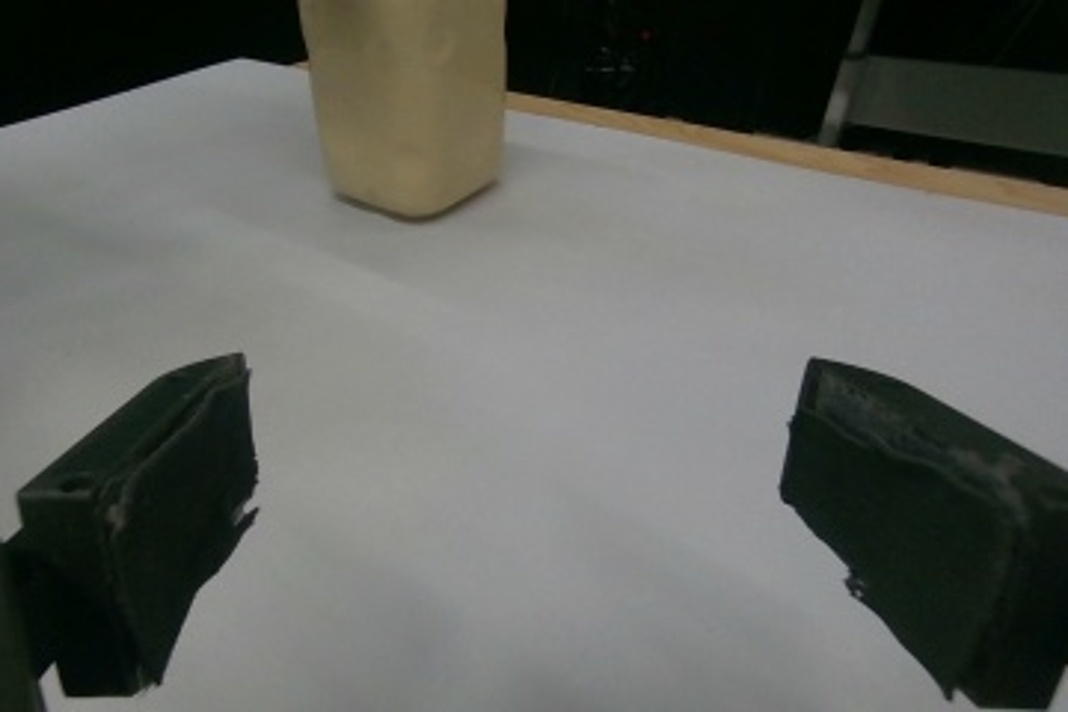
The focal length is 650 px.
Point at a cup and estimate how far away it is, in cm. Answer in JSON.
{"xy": [407, 102], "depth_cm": 30.0}
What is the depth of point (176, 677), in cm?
16.0
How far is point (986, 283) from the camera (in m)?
0.28
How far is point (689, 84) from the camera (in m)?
1.66
